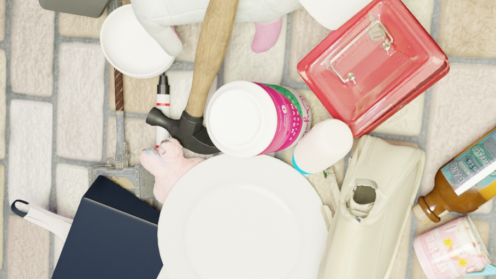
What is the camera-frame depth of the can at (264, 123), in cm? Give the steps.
Edge pixels: (204, 119), (311, 119)
Real size parallel to the image plane ≈ 13.6 cm
Size in pixels = 311 - 204 = 107 px
Focal length ≈ 500 px
Depth = focal length · real size / size in pixels = 500 · 13.6 / 107 = 63.6 cm
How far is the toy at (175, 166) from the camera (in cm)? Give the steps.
Edge pixels: (203, 158), (159, 203)
Real size parallel to the image plane ≈ 9.1 cm
Size in pixels = √((203 - 159)² + (203 - 158)²) = 63 px
Depth = focal length · real size / size in pixels = 500 · 9.1 / 63 = 72.2 cm
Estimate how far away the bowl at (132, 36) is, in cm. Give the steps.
Edge pixels: (109, 13), (160, 74)
Real size parallel to the image plane ≈ 11.5 cm
Size in pixels = √((160 - 109)² + (74 - 13)²) = 80 px
Depth = focal length · real size / size in pixels = 500 · 11.5 / 80 = 71.9 cm
